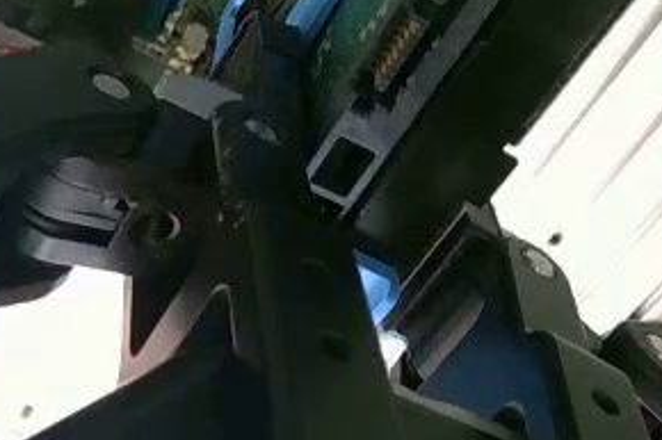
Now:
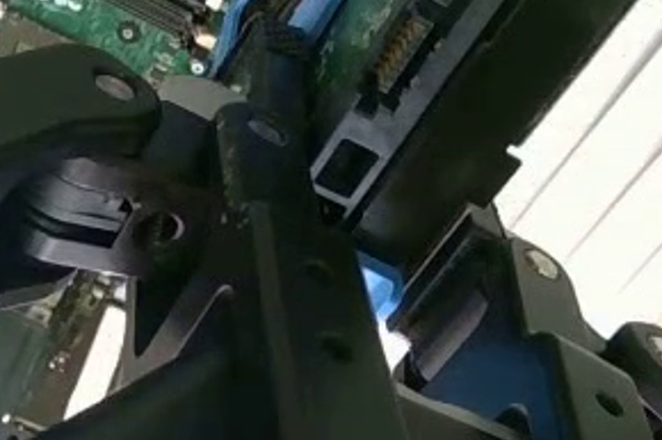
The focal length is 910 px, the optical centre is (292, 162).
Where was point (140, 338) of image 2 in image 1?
on the gripper
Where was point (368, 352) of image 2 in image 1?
on the gripper
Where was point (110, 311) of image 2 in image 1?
hidden
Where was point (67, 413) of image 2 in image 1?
hidden
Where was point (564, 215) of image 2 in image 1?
out of view
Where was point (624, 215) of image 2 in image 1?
out of view
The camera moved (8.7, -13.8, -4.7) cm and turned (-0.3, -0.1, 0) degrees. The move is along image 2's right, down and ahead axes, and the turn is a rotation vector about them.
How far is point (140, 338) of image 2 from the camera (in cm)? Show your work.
In image 1: it moves with the camera, so can't triangulate
Depth by eye ≈ 10.6 cm
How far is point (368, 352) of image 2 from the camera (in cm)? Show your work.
In image 1: it moves with the camera, so can't triangulate
Depth by eye ≈ 8.3 cm
